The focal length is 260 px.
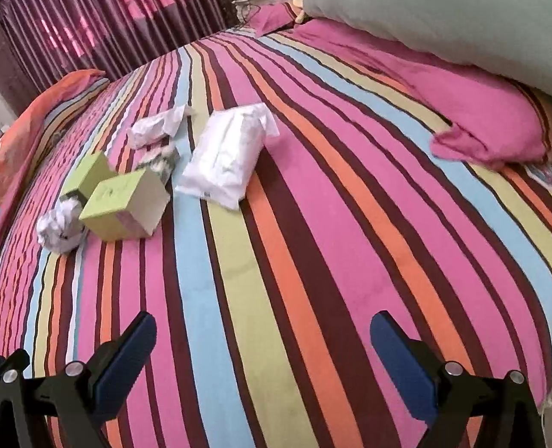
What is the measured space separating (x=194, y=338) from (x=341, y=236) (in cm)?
13.5

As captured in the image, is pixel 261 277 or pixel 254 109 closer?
pixel 261 277

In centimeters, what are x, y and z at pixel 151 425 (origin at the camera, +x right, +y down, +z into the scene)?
(-9.0, 14.7, 13.5)

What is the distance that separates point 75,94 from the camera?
2.737 feet

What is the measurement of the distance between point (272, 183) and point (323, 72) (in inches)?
11.40

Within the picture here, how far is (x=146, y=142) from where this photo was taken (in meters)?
0.367

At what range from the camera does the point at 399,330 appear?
0.087 metres

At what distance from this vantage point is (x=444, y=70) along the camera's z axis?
0.238 meters

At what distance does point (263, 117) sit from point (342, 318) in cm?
20.7

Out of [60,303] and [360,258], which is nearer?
[360,258]

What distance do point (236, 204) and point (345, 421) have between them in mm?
190

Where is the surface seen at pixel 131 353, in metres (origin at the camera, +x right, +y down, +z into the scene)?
(-0.054, 0.048, 0.079)

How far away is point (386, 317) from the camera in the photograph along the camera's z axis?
0.096 meters

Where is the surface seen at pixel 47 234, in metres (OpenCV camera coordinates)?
(-0.276, 0.008, 0.230)

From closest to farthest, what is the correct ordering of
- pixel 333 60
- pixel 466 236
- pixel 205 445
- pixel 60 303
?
pixel 205 445, pixel 466 236, pixel 60 303, pixel 333 60

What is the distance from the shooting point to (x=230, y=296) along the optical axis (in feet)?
0.624

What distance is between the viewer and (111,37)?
172.9 cm

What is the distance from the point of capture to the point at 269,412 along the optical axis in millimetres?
133

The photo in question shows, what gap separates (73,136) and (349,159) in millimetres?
860

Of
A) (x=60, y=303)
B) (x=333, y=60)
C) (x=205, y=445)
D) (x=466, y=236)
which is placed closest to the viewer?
(x=205, y=445)

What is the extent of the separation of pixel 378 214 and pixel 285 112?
20.7 centimetres

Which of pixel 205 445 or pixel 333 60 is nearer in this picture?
pixel 205 445

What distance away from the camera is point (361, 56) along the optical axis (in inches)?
15.80
